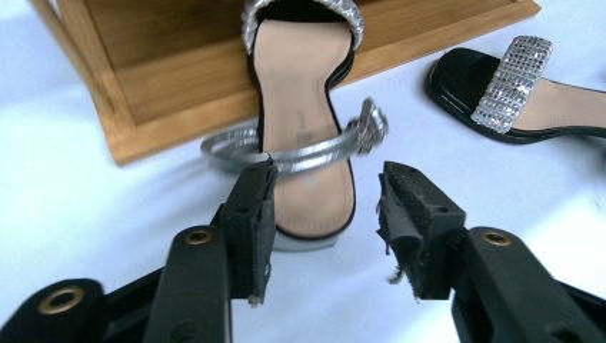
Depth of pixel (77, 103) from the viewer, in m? 0.223 meters.
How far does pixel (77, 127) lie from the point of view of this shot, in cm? 21.5 centimeters.
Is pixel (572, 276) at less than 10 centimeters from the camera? No.
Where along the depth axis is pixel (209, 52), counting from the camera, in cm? 26.0 centimeters.
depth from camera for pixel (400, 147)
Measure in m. 0.250 meters.
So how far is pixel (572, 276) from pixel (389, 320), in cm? 14.6 centimeters.
